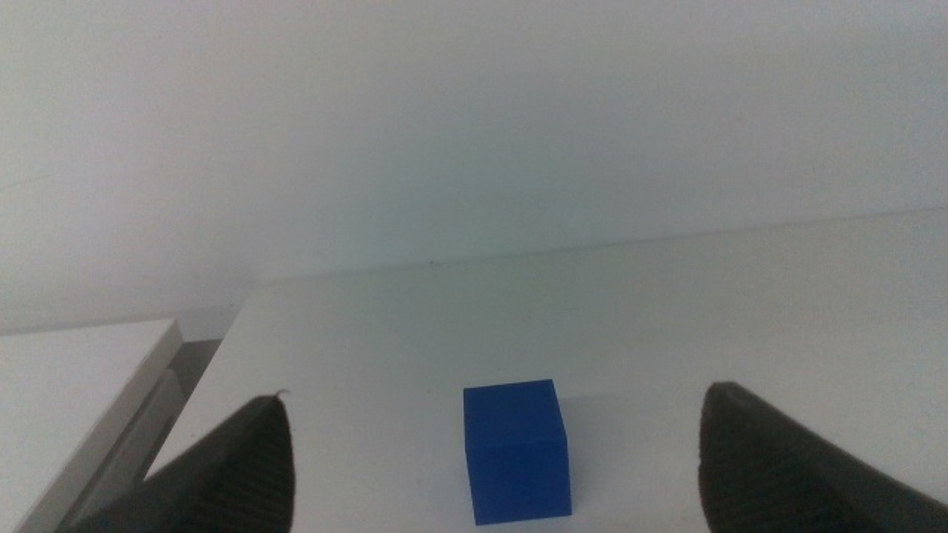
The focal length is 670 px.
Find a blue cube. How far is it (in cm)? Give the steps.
Pixel: (514, 431)
Opposite edges: (467, 457), (566, 446)
Apparent size = sqrt((566 - 467)^2 + (457 - 446)^2) = 100 px
Physical size: about 4.7 cm
Depth = focal length * physical size / apparent size = 670 * 4.7 / 100 = 31.5 cm
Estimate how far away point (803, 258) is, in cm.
57.5
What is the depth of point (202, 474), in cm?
8.8
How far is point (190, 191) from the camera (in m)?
0.616
